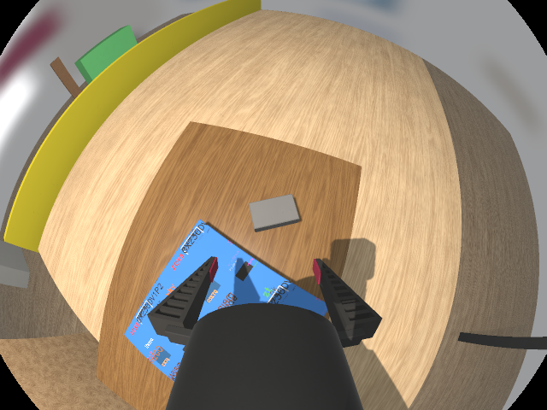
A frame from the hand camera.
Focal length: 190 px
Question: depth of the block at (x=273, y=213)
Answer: About 9.5 inches

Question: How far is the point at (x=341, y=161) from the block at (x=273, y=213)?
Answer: About 5.7 inches

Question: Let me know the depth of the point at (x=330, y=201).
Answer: About 10.7 inches

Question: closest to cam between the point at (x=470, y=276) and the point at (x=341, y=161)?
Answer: The point at (x=341, y=161)

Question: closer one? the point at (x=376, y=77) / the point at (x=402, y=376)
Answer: The point at (x=402, y=376)

